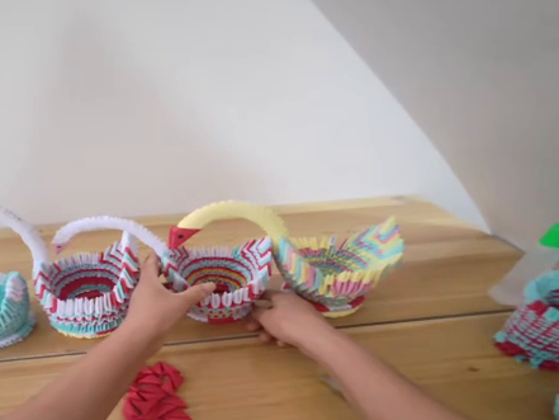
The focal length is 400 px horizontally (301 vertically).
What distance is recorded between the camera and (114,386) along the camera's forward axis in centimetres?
25.4

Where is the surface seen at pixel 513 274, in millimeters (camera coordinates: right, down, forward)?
(274, 112, 583)

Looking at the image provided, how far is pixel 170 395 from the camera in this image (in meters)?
0.339

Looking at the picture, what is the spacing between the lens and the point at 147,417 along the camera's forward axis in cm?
31.3

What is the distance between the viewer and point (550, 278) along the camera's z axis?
0.479 m

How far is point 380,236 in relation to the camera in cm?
51.6

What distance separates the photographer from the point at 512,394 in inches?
17.68

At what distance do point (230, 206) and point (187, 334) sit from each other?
0.683 feet

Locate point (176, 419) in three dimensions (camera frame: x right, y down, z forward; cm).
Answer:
(-8.6, 25.5, 32.0)

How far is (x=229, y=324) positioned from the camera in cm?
47.2

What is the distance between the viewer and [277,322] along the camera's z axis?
15.65 inches

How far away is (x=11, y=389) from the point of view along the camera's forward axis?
329mm

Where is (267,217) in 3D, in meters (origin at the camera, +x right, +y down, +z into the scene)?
(-0.014, 0.010, 0.443)
